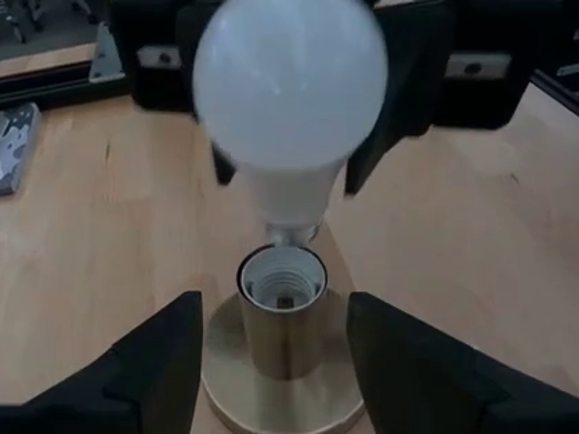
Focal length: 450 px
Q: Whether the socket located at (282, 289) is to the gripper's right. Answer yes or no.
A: Yes
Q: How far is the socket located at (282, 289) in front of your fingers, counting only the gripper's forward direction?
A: 0.085 m
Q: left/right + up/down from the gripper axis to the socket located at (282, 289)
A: 0.011 m to the right and 0.037 m down
